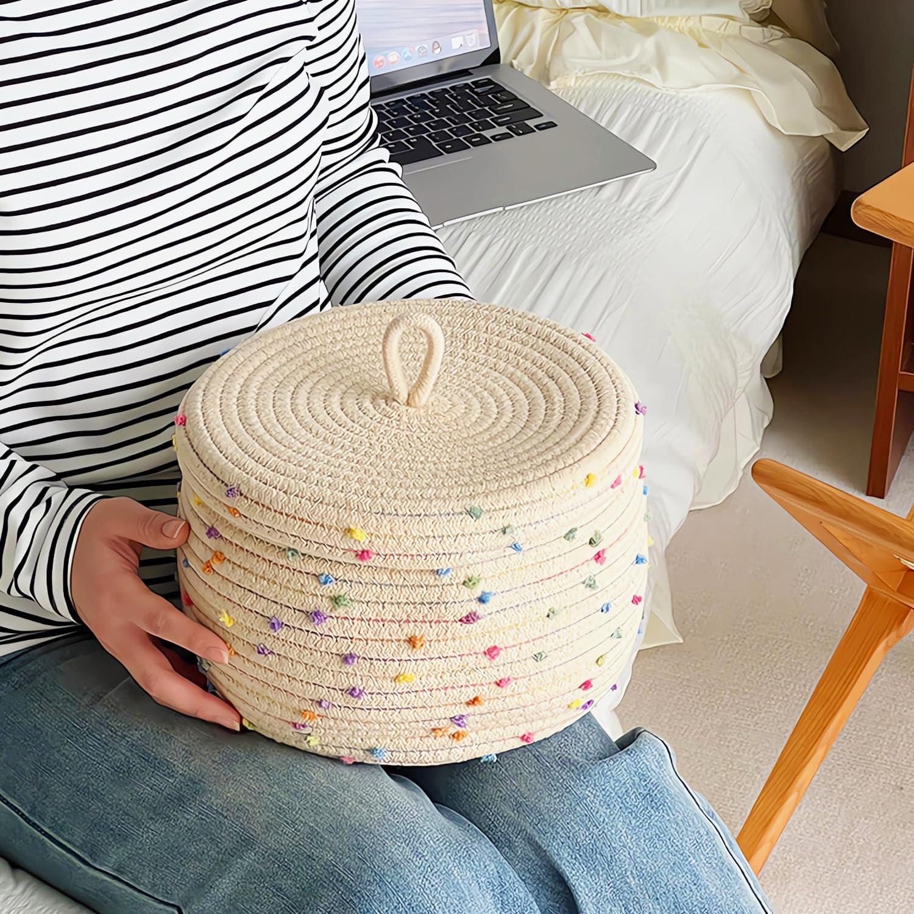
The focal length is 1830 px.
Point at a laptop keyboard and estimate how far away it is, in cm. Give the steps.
Position in the image: (453, 120)
Edge pixels: (378, 130), (553, 120)
Size in pixels = sqrt((553 - 378)^2 + (130 - 120)^2) = 175 px
True size: about 15.9 cm
Distance from the camera = focal length * true size / size in pixels = 1830 * 15.9 / 175 = 166.3 cm
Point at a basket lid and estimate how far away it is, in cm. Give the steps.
Position in the image: (406, 413)
Edge pixels: (183, 428), (632, 402)
Size in pixels = sqrt((632 - 183)^2 + (428 - 402)^2) = 450 px
True size: about 22.9 cm
Distance from the camera = focal length * true size / size in pixels = 1830 * 22.9 / 450 = 93.1 cm
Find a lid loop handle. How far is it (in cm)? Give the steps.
Position in the image: (428, 364)
Edge pixels: (410, 405), (416, 312)
Size in pixels = sqrt((416 - 410)^2 + (405 - 312)^2) = 93 px
True size: about 4.7 cm
Distance from the camera = focal length * true size / size in pixels = 1830 * 4.7 / 93 = 92.5 cm
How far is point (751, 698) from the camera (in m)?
1.545
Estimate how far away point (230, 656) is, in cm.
91.8
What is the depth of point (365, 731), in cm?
90.6
